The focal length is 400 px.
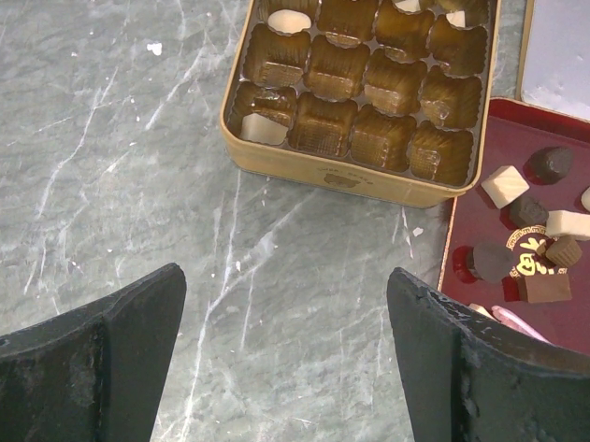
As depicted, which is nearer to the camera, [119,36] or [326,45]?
[326,45]

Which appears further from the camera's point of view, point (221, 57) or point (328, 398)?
point (221, 57)

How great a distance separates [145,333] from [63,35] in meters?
0.316

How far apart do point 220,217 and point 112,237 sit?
81 mm

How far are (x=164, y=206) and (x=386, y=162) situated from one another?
0.176 meters

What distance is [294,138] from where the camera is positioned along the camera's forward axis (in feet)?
0.981

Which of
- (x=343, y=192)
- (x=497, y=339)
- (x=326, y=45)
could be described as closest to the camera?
(x=497, y=339)

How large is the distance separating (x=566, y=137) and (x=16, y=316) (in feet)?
1.519

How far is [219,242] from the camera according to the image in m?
0.309

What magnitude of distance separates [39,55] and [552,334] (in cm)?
46.6

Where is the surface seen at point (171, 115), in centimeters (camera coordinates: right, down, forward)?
(-9.8, -8.4, 32.2)

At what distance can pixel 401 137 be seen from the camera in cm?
30.3

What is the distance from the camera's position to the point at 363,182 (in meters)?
0.293

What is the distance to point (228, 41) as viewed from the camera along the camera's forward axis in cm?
33.7

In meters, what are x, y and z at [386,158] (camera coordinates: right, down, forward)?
(0.072, -0.049, 0.318)

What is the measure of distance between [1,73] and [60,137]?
7.1 cm

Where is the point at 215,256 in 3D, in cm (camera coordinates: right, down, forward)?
(-6.0, 2.7, 30.7)

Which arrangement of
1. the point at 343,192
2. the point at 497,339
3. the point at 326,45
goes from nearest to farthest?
the point at 497,339, the point at 326,45, the point at 343,192

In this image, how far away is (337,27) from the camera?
1.003 feet

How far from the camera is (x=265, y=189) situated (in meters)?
0.319

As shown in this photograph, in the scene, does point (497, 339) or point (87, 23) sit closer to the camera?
point (497, 339)

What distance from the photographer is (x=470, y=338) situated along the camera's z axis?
0.264ft

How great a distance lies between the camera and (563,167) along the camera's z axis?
324 millimetres
